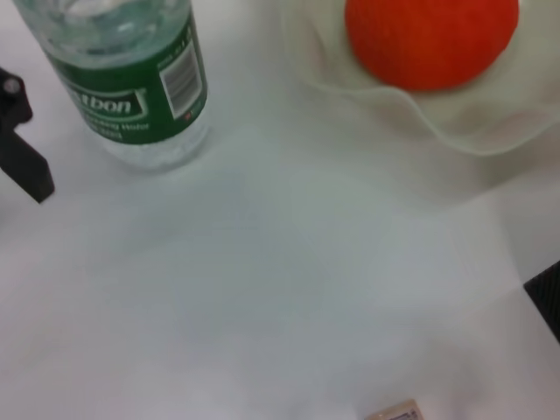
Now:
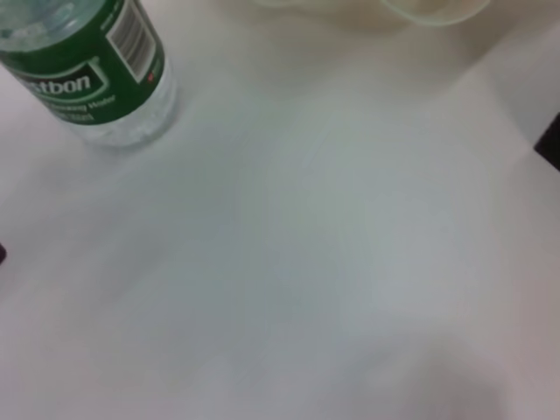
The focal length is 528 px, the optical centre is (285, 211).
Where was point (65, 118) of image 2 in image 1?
[95, 130]
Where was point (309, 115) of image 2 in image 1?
[323, 191]
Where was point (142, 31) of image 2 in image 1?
[193, 76]
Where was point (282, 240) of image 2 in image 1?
[263, 303]
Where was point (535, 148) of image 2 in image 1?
[525, 286]
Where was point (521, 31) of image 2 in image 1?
[540, 173]
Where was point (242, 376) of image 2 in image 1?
out of view
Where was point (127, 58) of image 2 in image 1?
[171, 95]
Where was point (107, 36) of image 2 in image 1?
[160, 73]
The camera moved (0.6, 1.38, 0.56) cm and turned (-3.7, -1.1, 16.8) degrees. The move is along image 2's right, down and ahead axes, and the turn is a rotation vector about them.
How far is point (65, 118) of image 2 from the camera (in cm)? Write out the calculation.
Match in image 1: (95, 130)
Lens distortion: small
Corrected for the turn = (95, 130) rotated by (3.7, 1.1, -16.8) degrees = (84, 153)
Parallax in y = 153 - 118 = 35 px
Pixels from centre = 153 - 211 = -58 px
Depth = (focal length * move down - pixels from centre * move ahead) / parallax = (528 * 1.38 - (-58) * 0.56) / 35 = (728.64 - (-32.48)) / 35 = 761.12 / 35 = 21.7 cm
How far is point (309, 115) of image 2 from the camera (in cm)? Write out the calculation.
Match in image 1: (323, 191)
Lens distortion: small
Corrected for the turn = (323, 191) rotated by (3.7, 1.1, -16.8) degrees = (321, 145)
Parallax in y = 145 - 115 = 30 px
Pixels from centre = 145 - 211 = -66 px
Depth = (focal length * move down - pixels from centre * move ahead) / parallax = (528 * 1.38 - (-66) * 0.56) / 30 = (728.64 - (-36.96)) / 30 = 765.6 / 30 = 25.5 cm
